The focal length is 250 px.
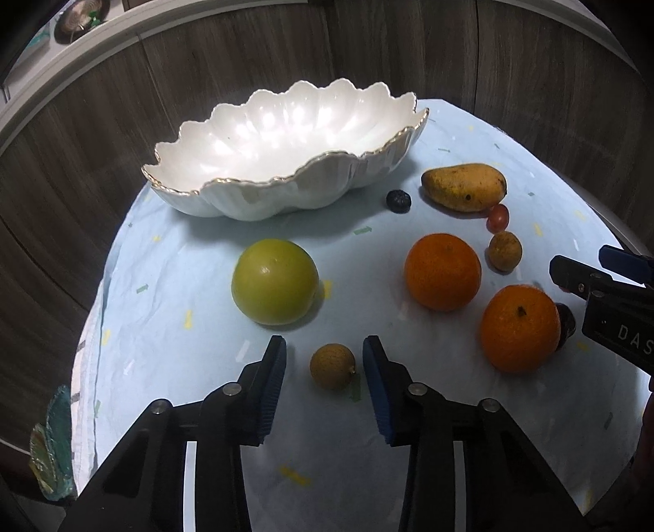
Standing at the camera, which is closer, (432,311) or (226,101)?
(432,311)

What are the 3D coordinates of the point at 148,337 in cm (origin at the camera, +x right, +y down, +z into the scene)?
(-12.8, 4.3, 14.7)

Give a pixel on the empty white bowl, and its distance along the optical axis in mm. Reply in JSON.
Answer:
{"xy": [287, 135], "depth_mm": 294}

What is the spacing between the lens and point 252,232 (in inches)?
7.74

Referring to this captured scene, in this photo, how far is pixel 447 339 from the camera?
0.124 m

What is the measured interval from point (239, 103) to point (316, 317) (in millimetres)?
508

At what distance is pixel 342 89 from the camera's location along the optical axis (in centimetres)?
26.8

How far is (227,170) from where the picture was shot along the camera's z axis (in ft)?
0.852

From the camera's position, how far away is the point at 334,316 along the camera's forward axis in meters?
0.144

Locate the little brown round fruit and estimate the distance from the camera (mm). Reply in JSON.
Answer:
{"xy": [331, 366], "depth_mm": 109}

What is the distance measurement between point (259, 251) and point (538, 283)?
187 millimetres

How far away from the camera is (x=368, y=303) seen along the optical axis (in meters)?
0.146

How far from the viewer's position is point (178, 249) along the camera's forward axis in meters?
0.197

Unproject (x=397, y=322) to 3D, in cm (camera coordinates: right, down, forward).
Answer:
(4.1, 2.5, 13.5)

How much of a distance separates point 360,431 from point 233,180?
0.471 feet

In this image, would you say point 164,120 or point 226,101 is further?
point 226,101

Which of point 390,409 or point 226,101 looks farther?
point 226,101

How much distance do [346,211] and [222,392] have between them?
167mm

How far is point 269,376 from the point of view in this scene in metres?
0.079
